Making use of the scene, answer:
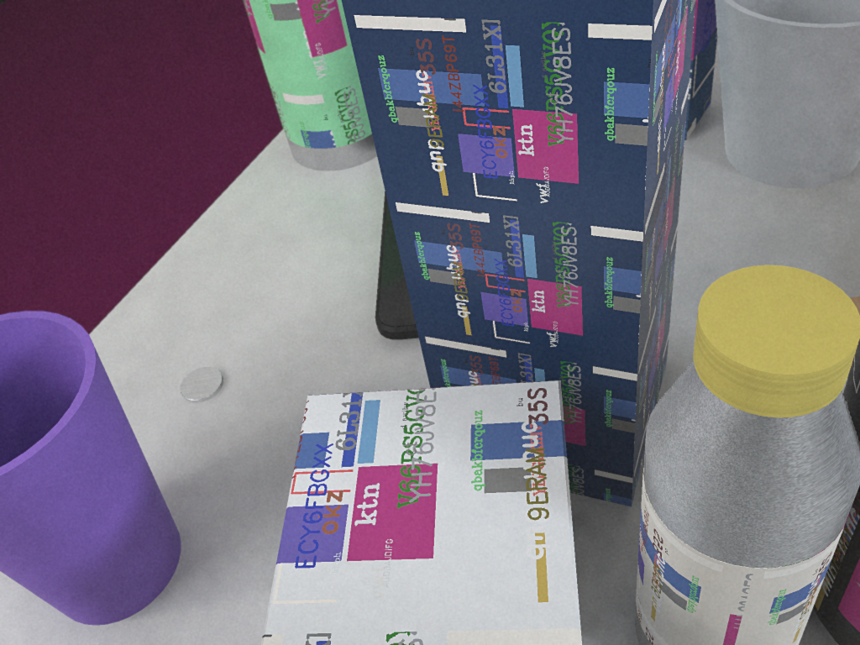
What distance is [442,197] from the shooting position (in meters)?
0.224

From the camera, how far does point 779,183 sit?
1.329 feet

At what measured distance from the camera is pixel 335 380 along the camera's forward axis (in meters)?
0.362

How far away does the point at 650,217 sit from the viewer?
0.713 ft

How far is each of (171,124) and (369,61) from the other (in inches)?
80.08

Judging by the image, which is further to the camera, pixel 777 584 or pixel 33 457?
pixel 33 457

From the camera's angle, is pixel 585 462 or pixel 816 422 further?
pixel 585 462

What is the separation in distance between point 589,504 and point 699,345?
145 millimetres

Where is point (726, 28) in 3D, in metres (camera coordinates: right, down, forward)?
(0.130, -0.128, 0.369)

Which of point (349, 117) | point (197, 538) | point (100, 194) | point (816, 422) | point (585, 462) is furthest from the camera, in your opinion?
point (100, 194)

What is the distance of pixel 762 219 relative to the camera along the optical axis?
393mm

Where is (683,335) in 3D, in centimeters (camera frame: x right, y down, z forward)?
(10.5, 0.5, 35.1)

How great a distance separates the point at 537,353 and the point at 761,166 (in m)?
0.211

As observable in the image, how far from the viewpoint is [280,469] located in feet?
1.093

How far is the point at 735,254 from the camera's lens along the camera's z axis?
0.380m

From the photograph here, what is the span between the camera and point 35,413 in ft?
0.953

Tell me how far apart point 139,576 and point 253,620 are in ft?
0.136

